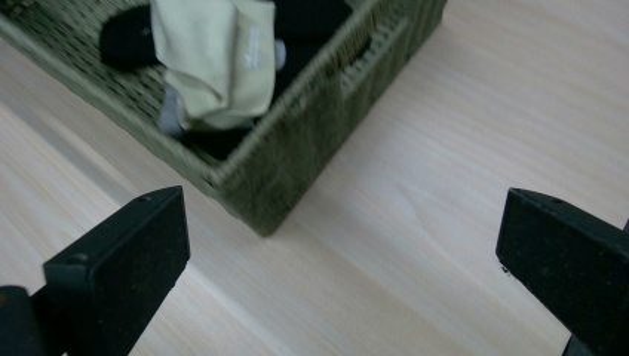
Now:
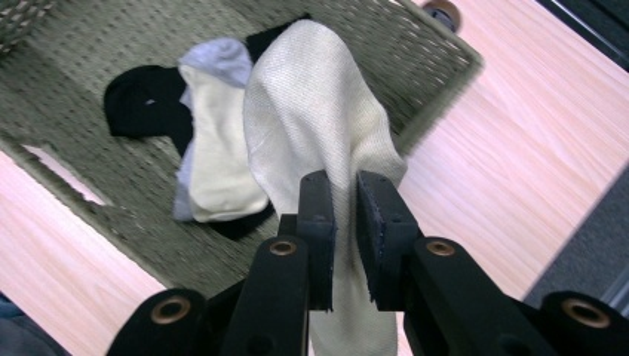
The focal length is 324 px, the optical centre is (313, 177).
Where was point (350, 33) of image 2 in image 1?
out of view
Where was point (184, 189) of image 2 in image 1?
[172, 96]
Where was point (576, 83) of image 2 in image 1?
out of view
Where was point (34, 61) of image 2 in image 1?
[42, 18]
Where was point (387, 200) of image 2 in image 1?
on the gripper
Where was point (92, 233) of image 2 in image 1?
[69, 172]
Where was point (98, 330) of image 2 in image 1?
hidden
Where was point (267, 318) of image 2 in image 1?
on the gripper
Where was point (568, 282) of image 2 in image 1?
out of view
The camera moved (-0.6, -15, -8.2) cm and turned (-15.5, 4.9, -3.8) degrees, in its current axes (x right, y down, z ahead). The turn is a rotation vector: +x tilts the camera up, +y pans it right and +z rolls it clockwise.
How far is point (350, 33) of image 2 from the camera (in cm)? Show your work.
Match in image 1: out of view, so can't triangulate
Depth ≈ 30.3 cm
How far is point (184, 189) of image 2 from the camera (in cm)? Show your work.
Match in image 1: (172, 96)
Lens distortion: small
With the camera's turn undone = (172, 96) rotated by (15.5, -4.9, 3.8) degrees = (127, -25)
Parallax in y = -25 − 189 = -214 px
Pixels from centre = -25 − 177 = -202 px
Depth = (focal length × move down − pixels from centre × move ahead) ÷ parallax = (324 × (-15) − (-202) × (-8.2)) ÷ (-214) = (-4860 − 1656.4) ÷ (-214) = -6516.4 ÷ (-214) = 30.5 cm
